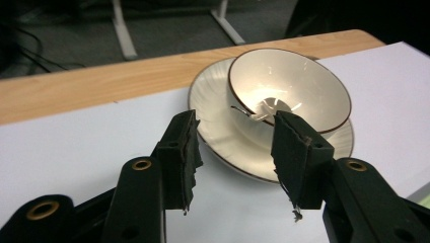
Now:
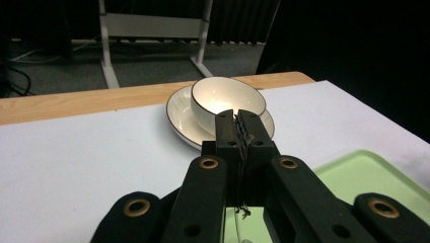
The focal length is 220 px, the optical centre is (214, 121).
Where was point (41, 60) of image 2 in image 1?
[49, 19]
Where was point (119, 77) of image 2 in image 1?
[133, 37]
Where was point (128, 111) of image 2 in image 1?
[133, 103]
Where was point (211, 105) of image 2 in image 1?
[254, 94]
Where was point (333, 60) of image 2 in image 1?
[394, 10]
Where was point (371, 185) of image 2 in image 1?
out of view
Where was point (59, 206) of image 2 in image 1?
out of view
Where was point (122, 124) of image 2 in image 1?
[124, 125]
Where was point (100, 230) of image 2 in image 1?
on the gripper
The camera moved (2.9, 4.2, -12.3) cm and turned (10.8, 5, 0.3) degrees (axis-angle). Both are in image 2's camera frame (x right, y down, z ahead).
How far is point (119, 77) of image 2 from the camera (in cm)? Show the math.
In image 1: (133, 37)
Lens distortion: small
With the camera's turn undone = (133, 37) rotated by (-10.8, -5, -0.3) degrees = (115, 80)
Disparity in x = 115 - 119 = -4 px, too small to triangulate
Depth by eye ≈ 154.9 cm
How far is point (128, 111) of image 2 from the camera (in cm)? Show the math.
In image 1: (133, 103)
Lens distortion: small
With the camera's turn undone = (133, 103) rotated by (-10.8, -5, -0.3) degrees = (110, 145)
Disparity in y = 145 - 111 = 34 px
Pixels from centre = 145 - 121 = 24 px
Depth = (focal length · move down - pixels from centre · move ahead) / disparity = (220 · 4.2 - 24 · (-12.3)) / 34 = (924 - (-295.2)) / 34 = 1219.2 / 34 = 35.9 cm
